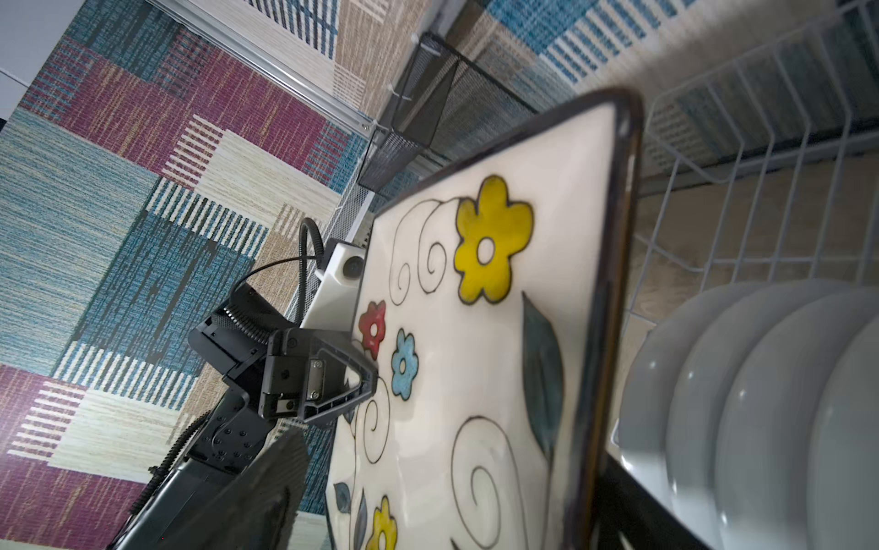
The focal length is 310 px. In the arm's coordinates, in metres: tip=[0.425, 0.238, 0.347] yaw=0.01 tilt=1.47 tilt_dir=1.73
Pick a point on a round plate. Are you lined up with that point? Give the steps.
Round plate: pixel (764, 434)
Spot straight below the gripper: (505, 472)
Offset right in the image ~ 0.045 m
Offset up in the image ~ 0.028 m
Image right, in the arm's axes = (cos(yaw), sin(yaw)) = (cos(0.01), sin(0.01)) = (1.000, 0.010)
Image up, in the arm's axes = (-sin(yaw), cos(yaw)) = (-0.010, 1.000)
Move = offset right * image right + offset up * image up = 0.045 * (1.000, 0.010) + 0.028 * (-0.010, 1.000) = (0.045, 0.028) m
Target = tip + move = (0.425, 0.238) + (0.045, 0.028) = (0.470, 0.266) m
Distance to move = sqrt(0.045**2 + 0.028**2) = 0.053 m
Lined up (within 0.02 m)? 0.053 >= 0.02, so no
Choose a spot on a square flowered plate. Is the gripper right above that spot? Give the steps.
Square flowered plate: pixel (468, 451)
Spot straight below the gripper: (505, 472)
Offset right in the image ~ -0.018 m
Offset up in the image ~ 0.013 m
Image right, in the arm's axes = (cos(yaw), sin(yaw)) = (cos(0.01), sin(0.01)) = (1.000, 0.010)
Image up, in the arm's axes = (-sin(yaw), cos(yaw)) = (-0.010, 1.000)
Move = offset right * image right + offset up * image up = -0.018 * (1.000, 0.010) + 0.013 * (-0.010, 1.000) = (-0.018, 0.013) m
Target = tip + move = (0.425, 0.238) + (-0.018, 0.013) = (0.407, 0.251) m
Distance to move = sqrt((-0.018)**2 + 0.013**2) = 0.022 m
Lined up (within 0.02 m)? 0.022 >= 0.02, so no
